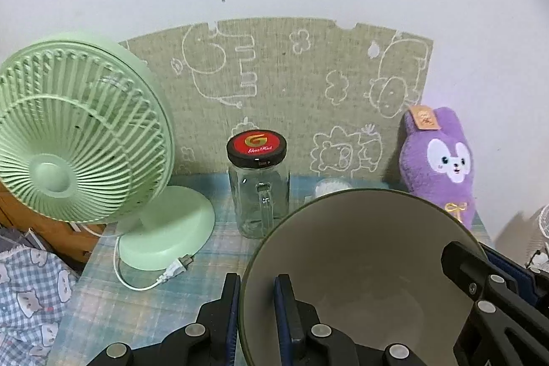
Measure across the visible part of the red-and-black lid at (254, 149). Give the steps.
Real span: about 6.9 cm
Edge pixels: (227, 149), (286, 149)
Span in pixels = 286 - 227 = 59 px
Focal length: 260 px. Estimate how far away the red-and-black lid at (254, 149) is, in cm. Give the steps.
Distance from the camera = focal length * real span / span in pixels = 260 * 6.9 / 59 = 30.4 cm
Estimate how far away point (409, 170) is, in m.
0.326
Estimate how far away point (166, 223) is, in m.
0.381
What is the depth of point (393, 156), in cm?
40.2
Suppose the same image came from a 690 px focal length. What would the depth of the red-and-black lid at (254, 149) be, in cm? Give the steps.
Distance from the camera = focal length * real span / span in pixels = 690 * 6.9 / 59 = 80.7 cm
